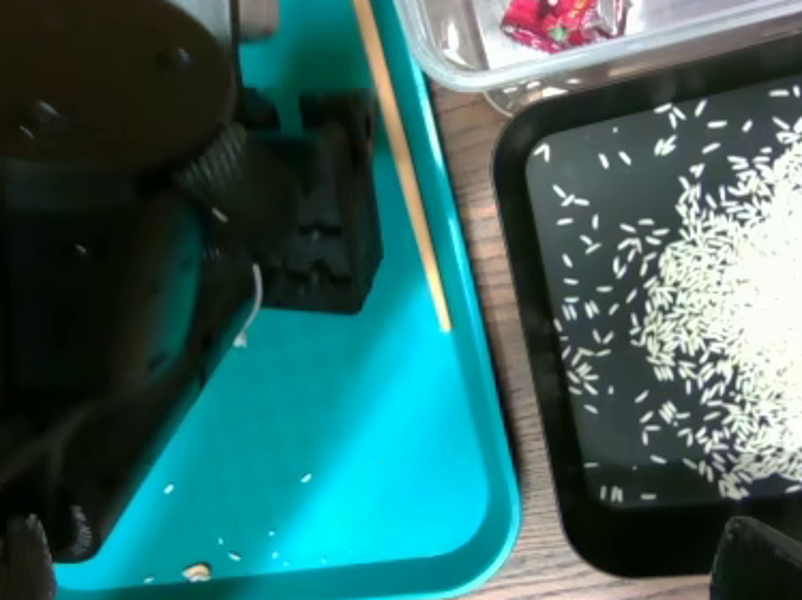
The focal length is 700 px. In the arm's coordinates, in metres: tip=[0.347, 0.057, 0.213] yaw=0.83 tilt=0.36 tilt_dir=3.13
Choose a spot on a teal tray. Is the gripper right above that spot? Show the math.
Teal tray: at (352, 401)
Where the gripper would land: (500, 302)
Gap right in the image ≈ -0.066 m
Gap up in the image ≈ -0.051 m
Image right, in the arm's axes = (cos(yaw), sin(yaw)) = (cos(0.83), sin(0.83)) = (0.675, 0.738)
Image up, in the arm's axes = (-sin(yaw), cos(yaw)) = (-0.738, 0.675)
Move = gap right × image right + gap up × image up = -0.066 × (0.675, 0.738) + (-0.051) × (-0.738, 0.675) = (-0.007, -0.083) m
Goal = tip + move = (0.347, 0.057) + (-0.007, -0.083) = (0.340, -0.026) m
Distance to move = √((-0.007)² + (-0.083)²) = 0.083 m
Lined up (within 0.02 m)? 0.083 ≥ 0.02, so no
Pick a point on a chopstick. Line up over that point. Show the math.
Chopstick: at (391, 116)
Where the gripper would land: (500, 302)
Gap right in the image ≈ -0.048 m
Gap up in the image ≈ 0.078 m
Image right, in the arm's axes = (cos(yaw), sin(yaw)) = (cos(0.83), sin(0.83)) = (0.675, 0.738)
Image up, in the arm's axes = (-sin(yaw), cos(yaw)) = (-0.738, 0.675)
Move = gap right × image right + gap up × image up = -0.048 × (0.675, 0.738) + 0.078 × (-0.738, 0.675) = (-0.090, 0.017) m
Goal = tip + move = (0.347, 0.057) + (-0.090, 0.017) = (0.257, 0.074) m
Distance to move = √((-0.090)² + 0.017²) = 0.092 m
Lined up before the move (within 0.02 m)? 0.092 ≥ 0.02, so no
